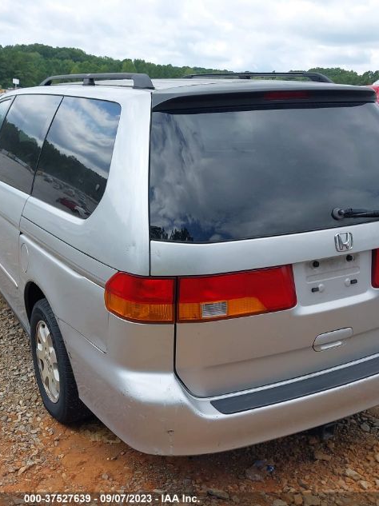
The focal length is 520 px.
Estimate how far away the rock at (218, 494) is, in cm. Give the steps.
Edge pixels: (206, 491), (230, 497)
Real size ≈ 11.5 cm
Apparent size = √((230 − 206)² + (497 − 491)²) = 25 px
Depth = focal length × real size / apparent size = 520 × 11.5 / 25 = 239.2 cm
